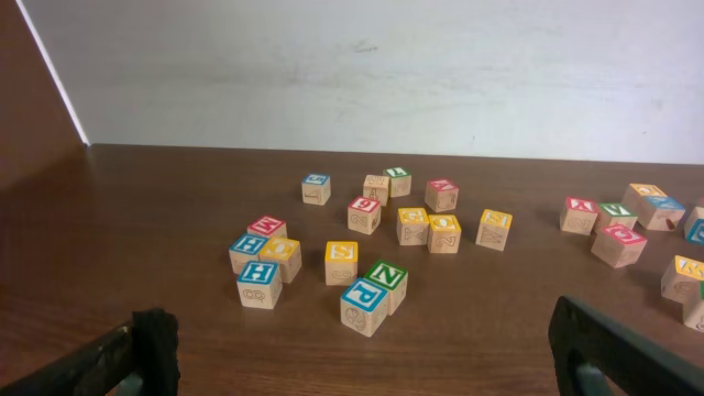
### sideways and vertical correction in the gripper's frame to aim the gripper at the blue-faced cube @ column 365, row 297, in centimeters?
Right: 1.2 cm; down: 12.8 cm

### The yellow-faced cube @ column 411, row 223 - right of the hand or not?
Yes

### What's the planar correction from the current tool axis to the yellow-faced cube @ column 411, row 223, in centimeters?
Right: 6.4 cm; down: 12.1 cm

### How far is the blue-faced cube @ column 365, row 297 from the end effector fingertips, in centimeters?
20.1 cm

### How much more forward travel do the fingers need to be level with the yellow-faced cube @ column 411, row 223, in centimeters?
26.2 cm

